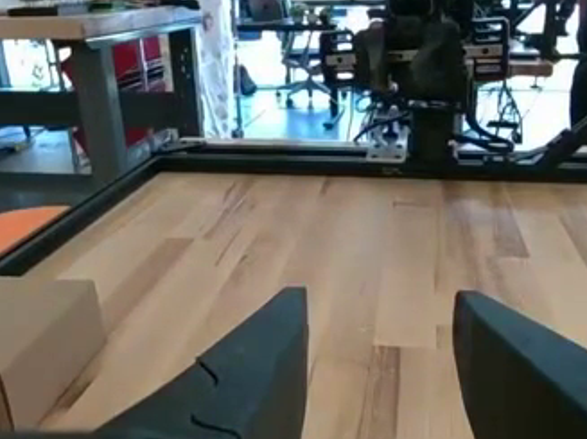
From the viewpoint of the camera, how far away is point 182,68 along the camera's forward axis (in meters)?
1.999

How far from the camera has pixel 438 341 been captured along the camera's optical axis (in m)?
0.388

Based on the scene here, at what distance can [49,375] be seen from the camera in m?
0.346

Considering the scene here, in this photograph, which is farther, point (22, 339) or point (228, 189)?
point (228, 189)

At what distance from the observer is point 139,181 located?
0.704m

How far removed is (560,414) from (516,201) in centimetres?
57.5

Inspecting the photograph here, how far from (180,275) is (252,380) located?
1.424 ft

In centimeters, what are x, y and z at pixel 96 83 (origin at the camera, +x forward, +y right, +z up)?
(138.0, -45.5, 31.6)

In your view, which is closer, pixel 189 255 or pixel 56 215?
pixel 189 255

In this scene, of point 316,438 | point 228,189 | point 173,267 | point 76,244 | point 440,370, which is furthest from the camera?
point 228,189

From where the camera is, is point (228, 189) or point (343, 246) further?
point (228, 189)

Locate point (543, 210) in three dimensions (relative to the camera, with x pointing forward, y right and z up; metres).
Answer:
(0.577, 0.255, 0.009)

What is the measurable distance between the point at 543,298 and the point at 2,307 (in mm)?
371

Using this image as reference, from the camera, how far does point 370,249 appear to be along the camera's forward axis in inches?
20.35

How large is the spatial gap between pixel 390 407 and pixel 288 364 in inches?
10.79

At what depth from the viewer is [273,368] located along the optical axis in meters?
0.073

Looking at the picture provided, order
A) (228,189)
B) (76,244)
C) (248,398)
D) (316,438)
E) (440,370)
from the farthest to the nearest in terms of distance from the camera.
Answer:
(228,189) → (76,244) → (440,370) → (316,438) → (248,398)

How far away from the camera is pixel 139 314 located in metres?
0.442

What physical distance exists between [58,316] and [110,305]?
0.333 feet

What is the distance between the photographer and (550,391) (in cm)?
6.7

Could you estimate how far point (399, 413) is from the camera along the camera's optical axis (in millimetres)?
330

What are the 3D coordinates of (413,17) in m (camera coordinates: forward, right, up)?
(0.549, 0.115, 0.194)

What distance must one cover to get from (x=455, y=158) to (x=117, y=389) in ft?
1.550
